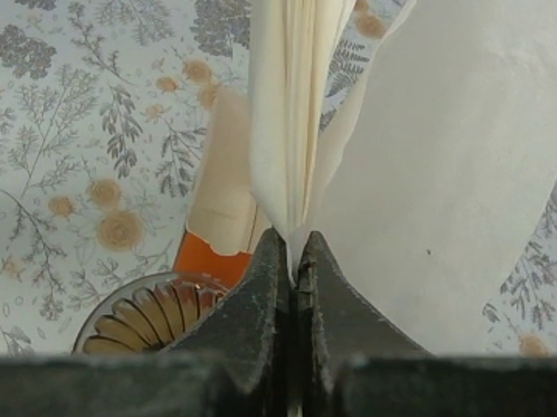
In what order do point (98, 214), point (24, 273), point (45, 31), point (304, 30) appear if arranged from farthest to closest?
point (45, 31) → point (98, 214) → point (24, 273) → point (304, 30)

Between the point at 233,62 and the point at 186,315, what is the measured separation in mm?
356

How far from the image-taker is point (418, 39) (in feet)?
0.500

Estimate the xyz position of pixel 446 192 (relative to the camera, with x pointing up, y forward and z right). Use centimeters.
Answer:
(0.4, 15.5, 4.3)

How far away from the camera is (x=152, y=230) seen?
554 mm

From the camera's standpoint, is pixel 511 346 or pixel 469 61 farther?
pixel 511 346

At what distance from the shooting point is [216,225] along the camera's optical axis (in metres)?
0.427

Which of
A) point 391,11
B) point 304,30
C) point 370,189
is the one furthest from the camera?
point 391,11

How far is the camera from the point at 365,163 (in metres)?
0.150

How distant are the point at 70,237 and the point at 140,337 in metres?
0.183

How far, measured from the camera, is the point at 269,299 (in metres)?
0.101

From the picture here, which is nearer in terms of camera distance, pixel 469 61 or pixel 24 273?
pixel 469 61

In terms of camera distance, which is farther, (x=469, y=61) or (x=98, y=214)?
(x=98, y=214)

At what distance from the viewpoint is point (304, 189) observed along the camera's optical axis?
0.119 metres

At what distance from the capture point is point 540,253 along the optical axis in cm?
64.3

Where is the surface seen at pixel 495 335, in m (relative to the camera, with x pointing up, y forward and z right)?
(-0.122, 0.583, 0.209)

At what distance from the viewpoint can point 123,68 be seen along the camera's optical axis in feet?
2.068

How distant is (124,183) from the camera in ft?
1.866

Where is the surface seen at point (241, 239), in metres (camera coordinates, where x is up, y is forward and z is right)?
(-0.021, 0.427, -0.026)

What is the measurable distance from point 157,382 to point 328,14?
0.095 meters

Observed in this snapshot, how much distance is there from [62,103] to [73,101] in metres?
0.010

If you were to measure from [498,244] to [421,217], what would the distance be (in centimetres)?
2.2
